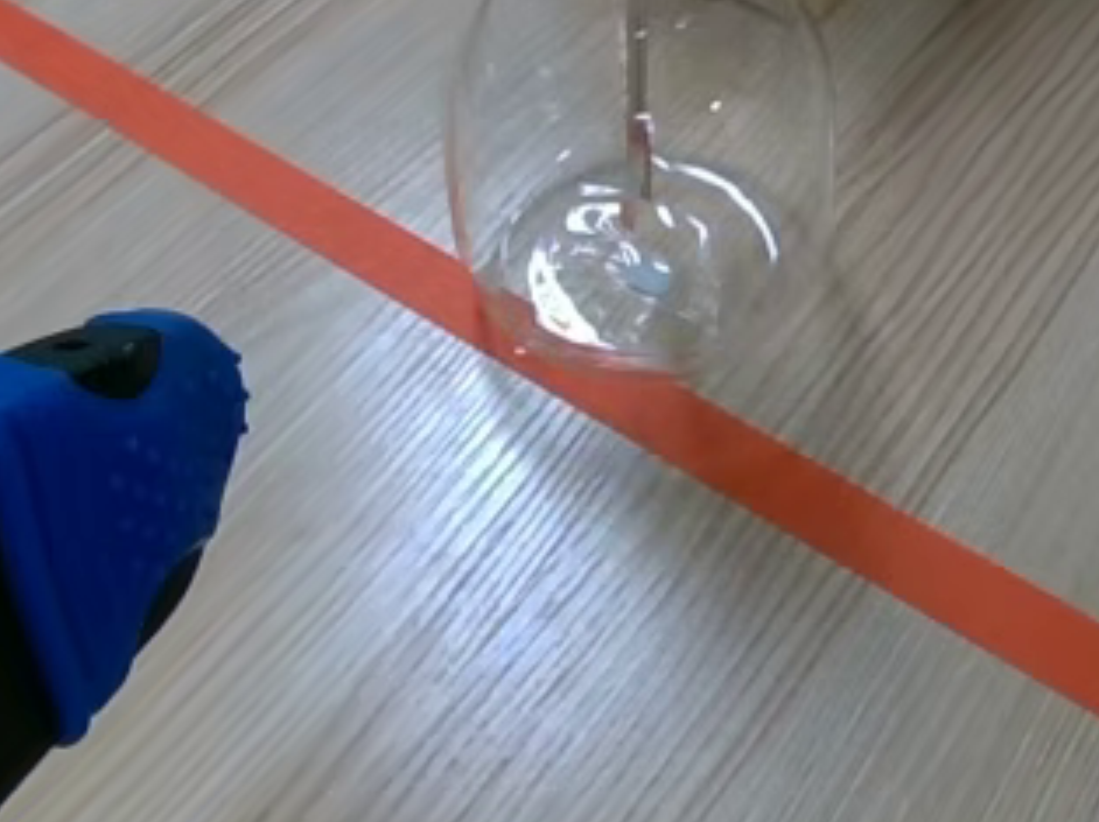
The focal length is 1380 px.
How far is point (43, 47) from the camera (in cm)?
42.3
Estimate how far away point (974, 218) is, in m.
0.377
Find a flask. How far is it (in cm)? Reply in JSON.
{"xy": [642, 92], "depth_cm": 29.4}
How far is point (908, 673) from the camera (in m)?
0.299
